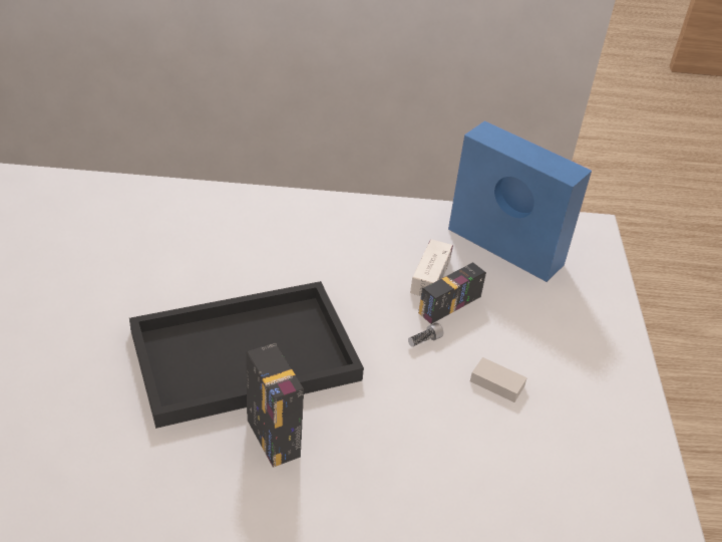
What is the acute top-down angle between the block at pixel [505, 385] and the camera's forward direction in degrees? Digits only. 63
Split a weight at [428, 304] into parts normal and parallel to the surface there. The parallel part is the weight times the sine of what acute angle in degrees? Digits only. 90
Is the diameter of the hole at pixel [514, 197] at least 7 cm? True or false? false
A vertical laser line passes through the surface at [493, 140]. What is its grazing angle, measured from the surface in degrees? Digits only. 90
